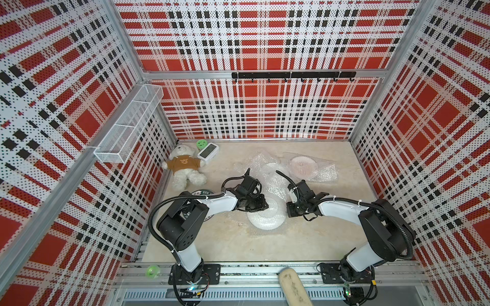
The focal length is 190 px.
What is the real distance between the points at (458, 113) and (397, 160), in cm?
31.2
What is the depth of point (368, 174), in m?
1.117
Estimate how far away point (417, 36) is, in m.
0.772
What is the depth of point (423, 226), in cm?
75.5
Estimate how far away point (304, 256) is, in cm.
80.2
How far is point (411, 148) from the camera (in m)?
0.805
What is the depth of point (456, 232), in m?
0.628
